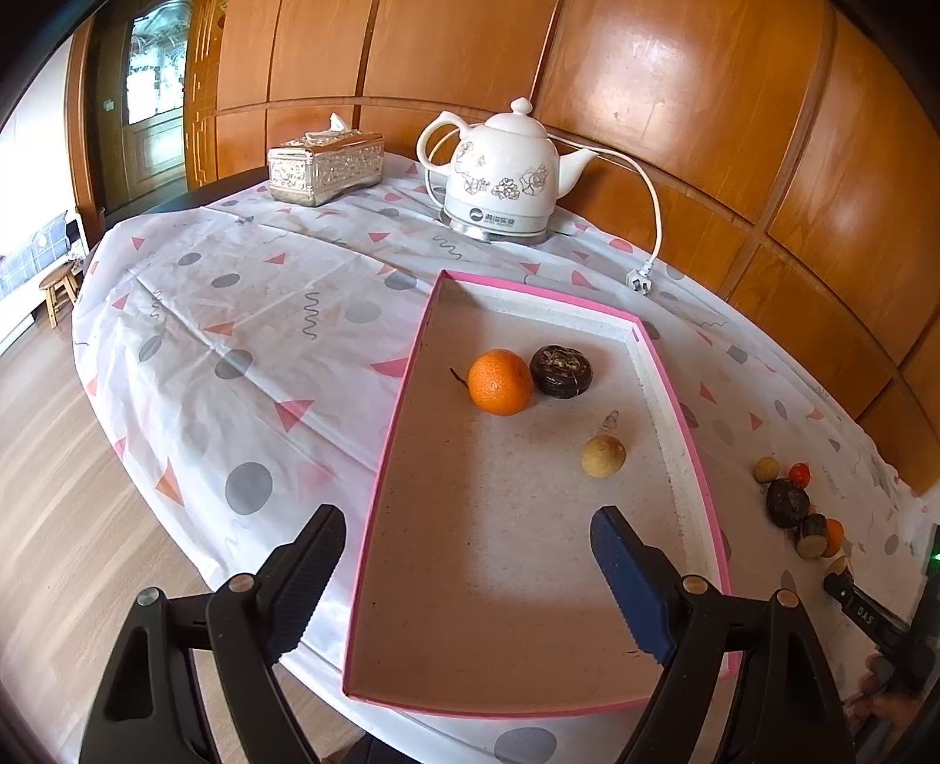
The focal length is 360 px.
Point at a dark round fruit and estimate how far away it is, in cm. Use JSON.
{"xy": [559, 369], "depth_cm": 23.6}
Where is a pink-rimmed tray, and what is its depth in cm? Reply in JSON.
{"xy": [484, 608], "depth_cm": 15.0}
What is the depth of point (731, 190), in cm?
33.3
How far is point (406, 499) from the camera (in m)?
0.180
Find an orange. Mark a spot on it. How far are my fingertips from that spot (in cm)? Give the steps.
Where the fingertips would meet: pixel (466, 503), depth ~ 13.1 cm
Orange: pixel (497, 378), depth ~ 20.4 cm
Ahead = object depth - fingertip depth = 20.4 - 13.1 = 7.3 cm
Right of the fingertips ~ 1.8 cm
Down from the fingertips ~ -5.2 cm
Straight-line distance = sqrt(ahead**2 + right**2 + down**2) = sqrt(7.3**2 + 1.8**2 + (-5.2)**2) = 9.1 cm
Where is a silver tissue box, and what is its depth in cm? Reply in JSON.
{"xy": [318, 166], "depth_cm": 39.8}
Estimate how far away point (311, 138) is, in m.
0.397
